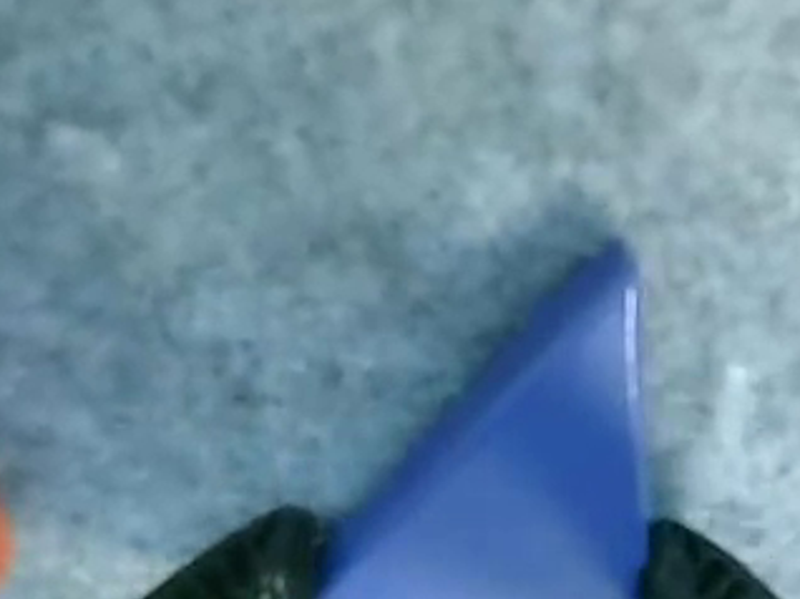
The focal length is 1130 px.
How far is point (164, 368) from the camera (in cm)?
11.2
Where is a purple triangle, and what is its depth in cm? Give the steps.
Pixel: (489, 570)
Edge pixels: (337, 532), (644, 529)
Size in pixels = √((644 − 337)² + (532 − 529)²) = 307 px
Physical size ≈ 3.1 cm
Distance from the camera = focal length × physical size / size in pixels = 1130 × 3.1 / 307 = 11.4 cm
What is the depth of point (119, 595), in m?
0.12
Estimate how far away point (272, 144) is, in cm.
10.2
